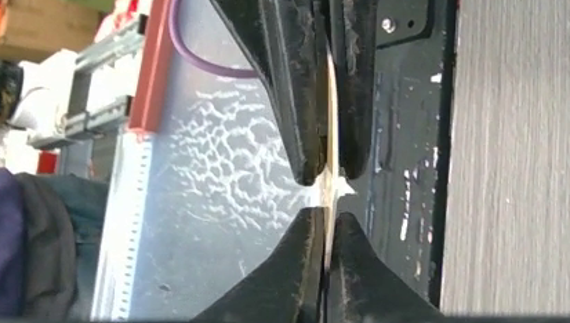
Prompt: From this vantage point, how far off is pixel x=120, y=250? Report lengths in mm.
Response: Approx. 793mm

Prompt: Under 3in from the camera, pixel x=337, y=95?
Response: Nope

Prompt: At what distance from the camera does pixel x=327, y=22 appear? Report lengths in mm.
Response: Approx. 113mm

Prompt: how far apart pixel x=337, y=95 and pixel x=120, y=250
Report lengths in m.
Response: Approx. 0.725m

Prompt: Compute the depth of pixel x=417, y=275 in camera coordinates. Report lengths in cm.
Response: Approx. 40.7cm

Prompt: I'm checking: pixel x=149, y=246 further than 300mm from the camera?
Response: Yep

